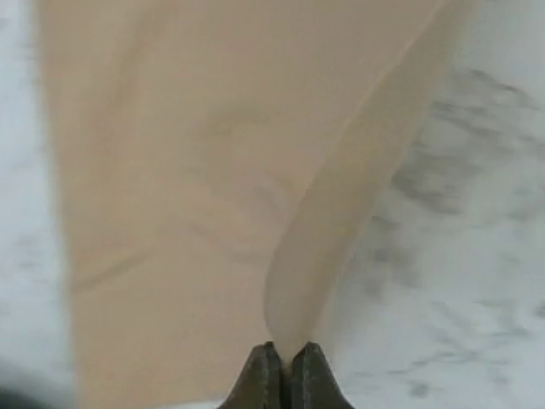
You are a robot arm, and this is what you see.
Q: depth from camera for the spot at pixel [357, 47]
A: The range from the camera to the spot at pixel [357, 47] is 34.8 cm.
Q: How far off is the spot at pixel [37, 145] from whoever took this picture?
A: The spot at pixel [37, 145] sits 51.5 cm from the camera.
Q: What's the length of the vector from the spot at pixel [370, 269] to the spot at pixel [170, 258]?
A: The vector from the spot at pixel [370, 269] to the spot at pixel [170, 258] has a length of 13.8 cm.
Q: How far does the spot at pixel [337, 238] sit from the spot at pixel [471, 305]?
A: The Euclidean distance from the spot at pixel [471, 305] to the spot at pixel [337, 238] measures 8.5 cm.
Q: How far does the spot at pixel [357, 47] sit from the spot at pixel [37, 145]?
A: A string stretched from the spot at pixel [37, 145] to the spot at pixel [357, 47] would measure 28.4 cm.
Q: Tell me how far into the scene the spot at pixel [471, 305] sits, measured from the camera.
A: The range from the camera to the spot at pixel [471, 305] is 34.5 cm.
